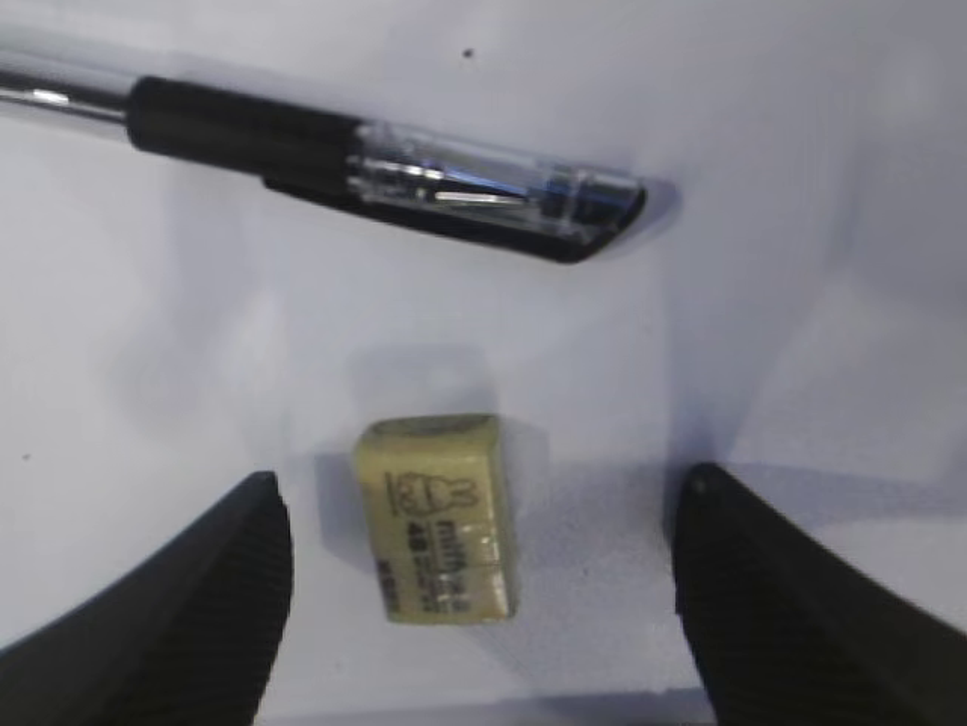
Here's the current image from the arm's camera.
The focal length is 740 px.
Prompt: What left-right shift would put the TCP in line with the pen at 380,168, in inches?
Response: Left: 0.5 inches.

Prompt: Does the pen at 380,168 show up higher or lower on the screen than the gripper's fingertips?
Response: Higher.

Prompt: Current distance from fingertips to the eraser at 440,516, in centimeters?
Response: 1.1 centimeters.

